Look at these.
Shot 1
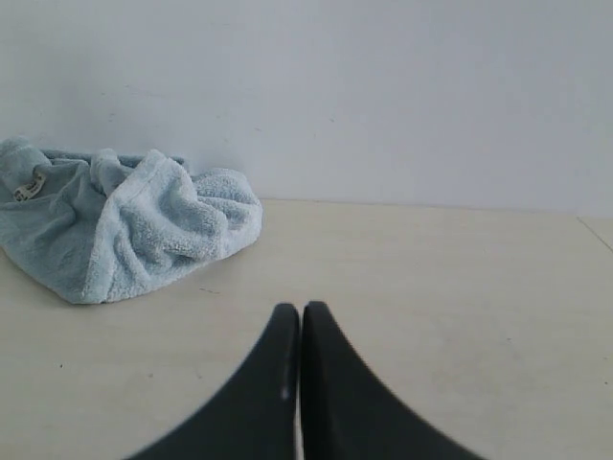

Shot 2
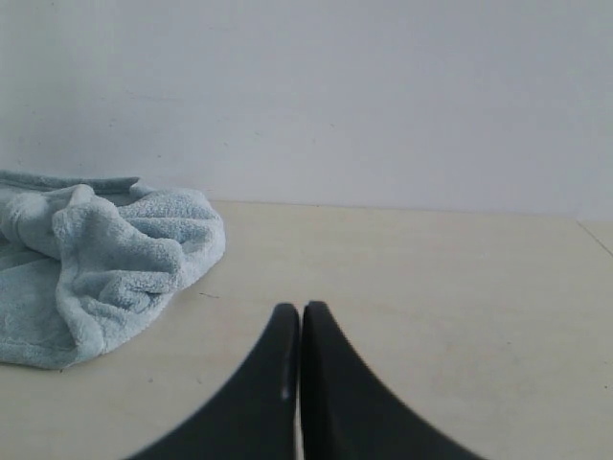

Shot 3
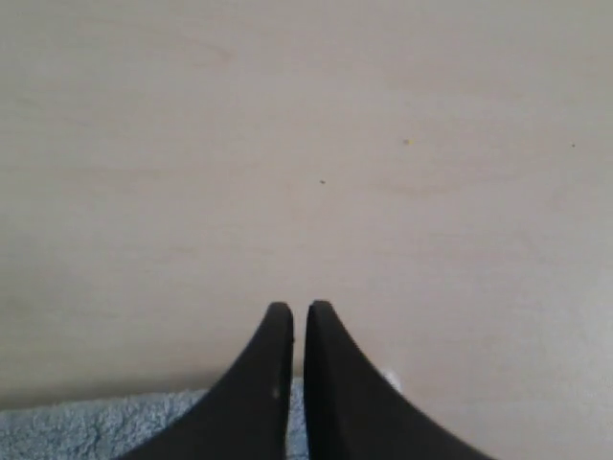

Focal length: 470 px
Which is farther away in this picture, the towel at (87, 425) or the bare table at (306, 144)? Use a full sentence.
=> Ranking the towel at (87, 425) and the bare table at (306, 144) by depth, the farther comes out as the bare table.
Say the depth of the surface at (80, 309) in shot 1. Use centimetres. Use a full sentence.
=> The estimated depth of the surface at (80, 309) in shot 1 from the camera is 45.5 cm.
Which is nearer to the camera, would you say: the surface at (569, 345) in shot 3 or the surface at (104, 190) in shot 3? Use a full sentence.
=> Looking at the surface at (569, 345) in shot 3 and the surface at (104, 190) in shot 3, the camera sits closer to the surface at (104, 190) in shot 3.
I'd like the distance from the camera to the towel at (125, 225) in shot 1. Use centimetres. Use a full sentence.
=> From the lens, the towel at (125, 225) in shot 1 is about 46.3 cm away.
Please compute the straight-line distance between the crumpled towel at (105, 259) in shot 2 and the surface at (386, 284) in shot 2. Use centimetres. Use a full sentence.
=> The crumpled towel at (105, 259) in shot 2 and the surface at (386, 284) in shot 2 sit about 28.9 cm from each other.
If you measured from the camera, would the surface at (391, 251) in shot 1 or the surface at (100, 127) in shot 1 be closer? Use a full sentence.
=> Checking the surface at (391, 251) in shot 1 against the surface at (100, 127) in shot 1, the one with less depth is the surface at (391, 251) in shot 1.
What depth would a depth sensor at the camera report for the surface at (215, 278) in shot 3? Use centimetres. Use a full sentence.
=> The depth of the surface at (215, 278) in shot 3 is 15.4 cm.
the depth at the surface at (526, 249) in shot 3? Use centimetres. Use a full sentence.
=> Seen from the camera, the surface at (526, 249) in shot 3 lies at a depth of 18.7 cm.
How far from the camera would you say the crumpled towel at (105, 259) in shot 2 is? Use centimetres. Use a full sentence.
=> From where the picture was taken, the crumpled towel at (105, 259) in shot 2 is about 45.9 cm away.
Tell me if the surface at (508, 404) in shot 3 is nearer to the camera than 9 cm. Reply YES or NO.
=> NO
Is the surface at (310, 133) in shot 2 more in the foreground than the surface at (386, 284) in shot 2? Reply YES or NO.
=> NO
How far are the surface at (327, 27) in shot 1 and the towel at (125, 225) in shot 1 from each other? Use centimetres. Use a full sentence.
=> The estimated distance from the towel at (125, 225) in shot 1 to the surface at (327, 27) in shot 1 is 33.9 cm.
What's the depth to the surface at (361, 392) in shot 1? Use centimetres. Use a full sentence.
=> Seen from the camera, the surface at (361, 392) in shot 1 lies at a depth of 7.7 cm.
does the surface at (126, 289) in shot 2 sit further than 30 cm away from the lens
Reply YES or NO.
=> YES
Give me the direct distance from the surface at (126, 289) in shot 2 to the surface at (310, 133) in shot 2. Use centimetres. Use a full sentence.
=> From the surface at (126, 289) in shot 2 to the surface at (310, 133) in shot 2 it is 32.8 cm.
